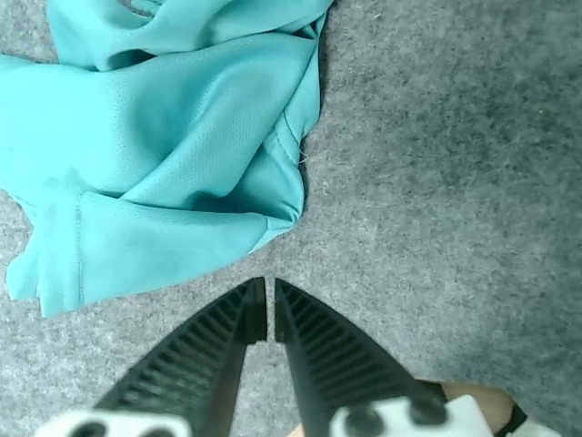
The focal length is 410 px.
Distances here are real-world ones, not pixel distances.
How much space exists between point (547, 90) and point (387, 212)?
0.082m

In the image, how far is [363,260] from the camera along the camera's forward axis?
0.195 metres

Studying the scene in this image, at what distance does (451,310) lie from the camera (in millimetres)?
201

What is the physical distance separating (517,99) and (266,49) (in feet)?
0.352

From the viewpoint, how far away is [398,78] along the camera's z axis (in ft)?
0.578

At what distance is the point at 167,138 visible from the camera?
156mm

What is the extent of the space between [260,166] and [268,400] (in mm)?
125

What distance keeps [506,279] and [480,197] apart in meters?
0.042

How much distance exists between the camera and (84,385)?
0.727 feet

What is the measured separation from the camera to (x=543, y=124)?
0.580 feet

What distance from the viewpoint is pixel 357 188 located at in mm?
185

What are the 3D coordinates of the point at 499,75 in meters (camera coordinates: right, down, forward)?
(0.090, -0.058, 0.173)

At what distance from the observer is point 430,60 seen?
17.4cm

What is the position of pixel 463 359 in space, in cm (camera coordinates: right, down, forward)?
(9.0, 7.2, 20.7)
